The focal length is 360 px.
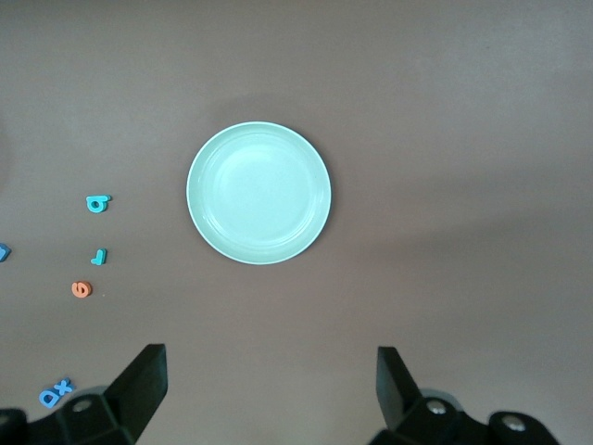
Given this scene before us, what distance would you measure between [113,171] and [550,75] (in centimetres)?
61.5

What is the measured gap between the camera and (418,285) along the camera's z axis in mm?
545

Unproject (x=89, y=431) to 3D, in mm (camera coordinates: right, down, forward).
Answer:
(-56, 56, 95)

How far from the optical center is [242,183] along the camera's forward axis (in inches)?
20.11

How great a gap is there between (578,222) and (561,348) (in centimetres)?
20.5

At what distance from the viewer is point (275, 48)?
0.471m

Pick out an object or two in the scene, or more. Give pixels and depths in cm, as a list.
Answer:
- green plate (258, 194): 51.4 cm

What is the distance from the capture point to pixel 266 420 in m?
0.610

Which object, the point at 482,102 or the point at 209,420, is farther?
the point at 209,420

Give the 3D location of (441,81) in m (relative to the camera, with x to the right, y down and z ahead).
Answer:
(0.190, -0.191, 0.475)

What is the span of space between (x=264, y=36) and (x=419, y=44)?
20.3 centimetres

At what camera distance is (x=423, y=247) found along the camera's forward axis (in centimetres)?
53.1

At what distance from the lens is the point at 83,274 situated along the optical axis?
554 millimetres

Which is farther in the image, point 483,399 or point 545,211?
point 483,399

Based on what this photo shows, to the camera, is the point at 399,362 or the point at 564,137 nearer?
the point at 399,362

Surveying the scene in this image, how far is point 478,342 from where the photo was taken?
56.6 centimetres

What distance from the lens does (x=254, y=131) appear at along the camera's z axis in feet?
1.586

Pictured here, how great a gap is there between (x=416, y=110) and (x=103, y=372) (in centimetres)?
64.1
